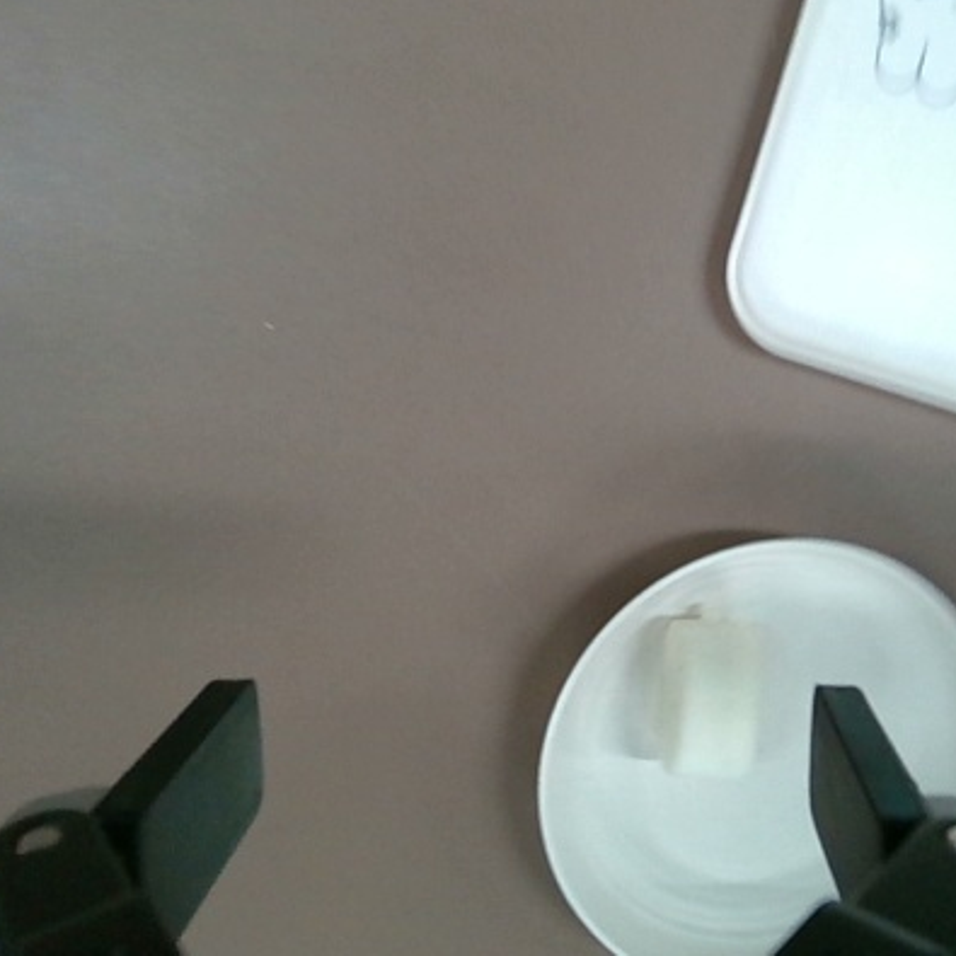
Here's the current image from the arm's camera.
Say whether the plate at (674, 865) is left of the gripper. nope
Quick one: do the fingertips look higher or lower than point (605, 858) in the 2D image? higher
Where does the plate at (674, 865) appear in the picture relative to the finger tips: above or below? below
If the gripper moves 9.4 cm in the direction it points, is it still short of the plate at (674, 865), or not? yep
